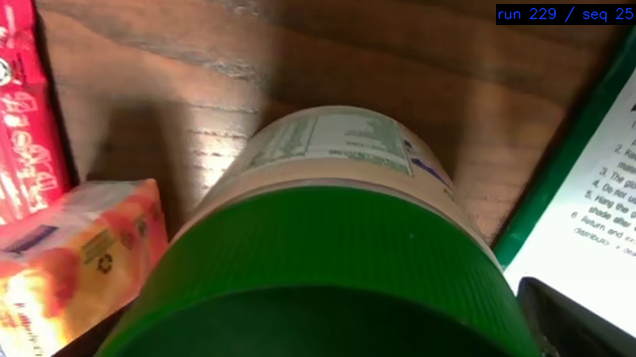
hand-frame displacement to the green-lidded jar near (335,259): right: 0 cm, up: 4 cm and back: 3 cm
